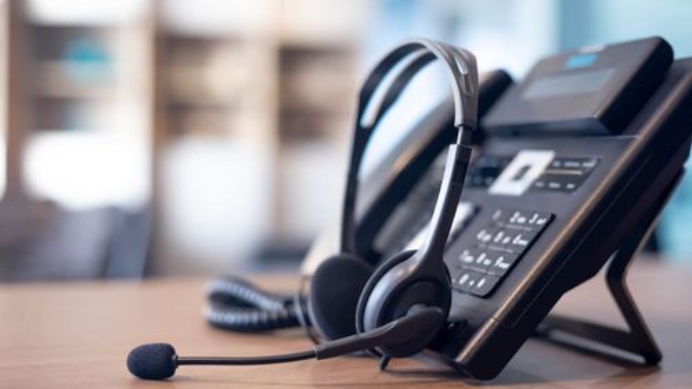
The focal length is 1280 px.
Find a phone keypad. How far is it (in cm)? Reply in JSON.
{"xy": [497, 249], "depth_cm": 73.7}
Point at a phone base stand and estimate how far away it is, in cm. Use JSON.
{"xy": [620, 295], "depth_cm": 76.5}
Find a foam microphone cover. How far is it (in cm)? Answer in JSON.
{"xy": [152, 362], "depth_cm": 69.3}
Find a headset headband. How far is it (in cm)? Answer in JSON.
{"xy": [395, 89], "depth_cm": 81.4}
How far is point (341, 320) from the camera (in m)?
0.75
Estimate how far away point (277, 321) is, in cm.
85.6
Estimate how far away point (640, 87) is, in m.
0.75
